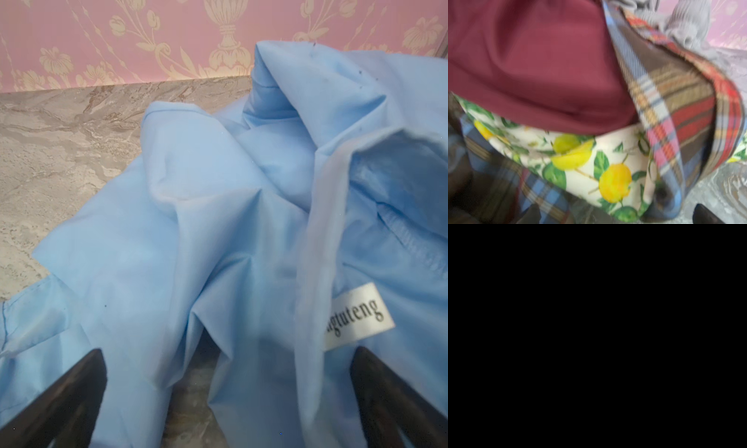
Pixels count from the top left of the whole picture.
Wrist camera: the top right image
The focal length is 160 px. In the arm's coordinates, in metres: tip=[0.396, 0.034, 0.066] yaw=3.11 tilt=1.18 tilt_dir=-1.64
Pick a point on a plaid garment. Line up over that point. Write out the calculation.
Plaid garment: pixel (685, 112)
Spot straight below the gripper: (614, 215)
Error right in the picture ≈ 0.034 m
Error up in the picture ≈ 0.037 m
Picture right, in the arm's axes = (cos(yaw), sin(yaw)) = (cos(3.11), sin(3.11)) = (-1.000, 0.032)
Picture up, in the arm's axes = (-sin(yaw), cos(yaw)) = (-0.032, -1.000)
Move = error right * picture right + error up * picture up = 0.034 * (-1.000, 0.032) + 0.037 * (-0.032, -1.000) = (-0.035, -0.036) m
Target = tip + move = (0.396, 0.034) + (-0.035, -0.036) = (0.361, -0.002) m
Length of the move = sqrt((-0.035)^2 + (-0.036)^2) = 0.050 m
Already lined up (within 0.02 m)? 0.050 >= 0.02, so no
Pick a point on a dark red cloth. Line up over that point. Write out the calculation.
Dark red cloth: pixel (515, 58)
Spot straight below the gripper: (614, 215)
Error right in the picture ≈ -0.068 m
Error up in the picture ≈ 0.073 m
Picture right, in the arm's axes = (cos(yaw), sin(yaw)) = (cos(3.11), sin(3.11)) = (-1.000, 0.032)
Picture up, in the arm's axes = (-sin(yaw), cos(yaw)) = (-0.032, -1.000)
Move = error right * picture right + error up * picture up = -0.068 * (-1.000, 0.032) + 0.073 * (-0.032, -1.000) = (0.066, -0.075) m
Target = tip + move = (0.396, 0.034) + (0.066, -0.075) = (0.462, -0.041) m
Length of the move = sqrt(0.066^2 + (-0.075)^2) = 0.100 m
Already lined up (within 0.02 m)? 0.100 >= 0.02, so no
